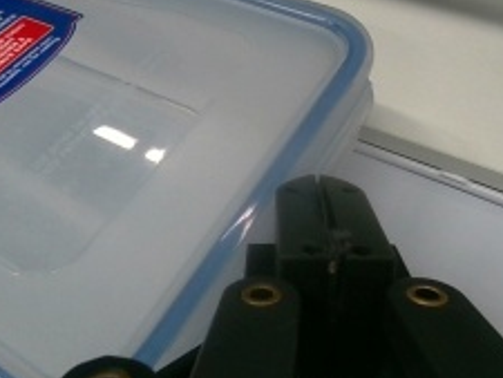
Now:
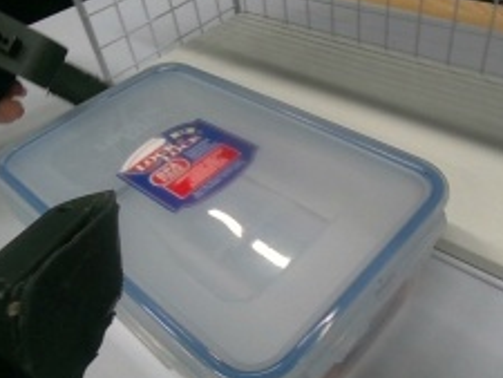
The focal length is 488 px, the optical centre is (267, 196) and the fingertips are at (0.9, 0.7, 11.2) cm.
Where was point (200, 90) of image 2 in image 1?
out of view
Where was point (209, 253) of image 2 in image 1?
[1, 192]
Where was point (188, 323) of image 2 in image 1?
out of view
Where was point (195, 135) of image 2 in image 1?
out of view
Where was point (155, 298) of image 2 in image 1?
out of view
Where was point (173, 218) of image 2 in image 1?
out of view
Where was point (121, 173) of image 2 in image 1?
out of view
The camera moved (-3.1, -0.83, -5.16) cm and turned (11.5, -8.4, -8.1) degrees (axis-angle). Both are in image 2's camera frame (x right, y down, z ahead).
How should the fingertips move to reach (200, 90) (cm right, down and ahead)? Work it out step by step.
In image 1: out of view, so can't triangulate
Depth ~ 26.3 cm
Right of the camera = (x - centre x) * depth / focal length = (200 - 267) * 26.3 / 488 = -3.6 cm
Down from the camera = (y - centre y) * depth / focal length = (90 - 196) * 26.3 / 488 = -5.7 cm
Offset = (right, down, depth) - fingertips = (-3.6, -5.7, 26.3) - (0.9, 0.7, 11.2) = (-4.5, -6.4, 15.1) cm
Between the fingers? no
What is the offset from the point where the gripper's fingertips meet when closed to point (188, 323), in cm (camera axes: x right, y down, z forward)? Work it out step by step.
In image 1: out of view, so can't triangulate
Depth ~ 16.1 cm
Right of the camera = (x - centre x) * depth / focal length = (188 - 267) * 16.1 / 488 = -2.6 cm
Down from the camera = (y - centre y) * depth / focal length = (323 - 196) * 16.1 / 488 = 4.2 cm
Offset = (right, down, depth) - fingertips = (-2.6, 4.2, 16.1) - (0.9, 0.7, 11.2) = (-3.5, 3.5, 4.9) cm
Between the fingers? no
